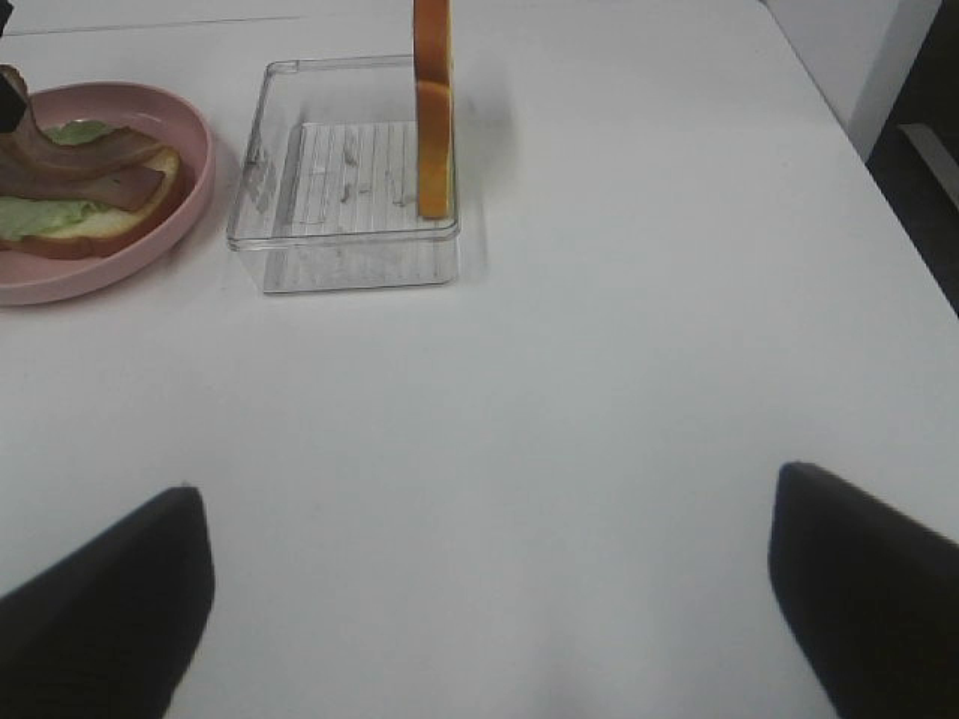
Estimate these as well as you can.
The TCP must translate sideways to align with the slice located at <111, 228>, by 9 inches left.
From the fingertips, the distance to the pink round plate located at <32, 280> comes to 16 inches.
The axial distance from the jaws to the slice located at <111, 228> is 14 inches.
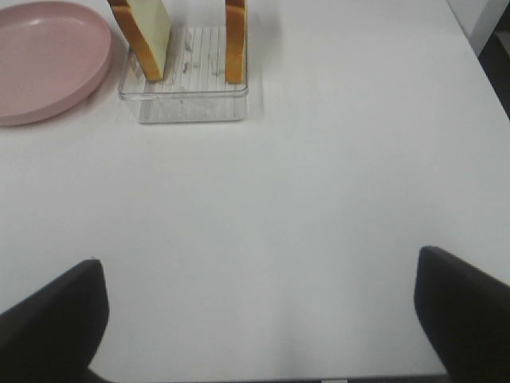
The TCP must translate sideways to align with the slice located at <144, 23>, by 4 inches left.
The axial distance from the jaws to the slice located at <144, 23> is 14 inches.
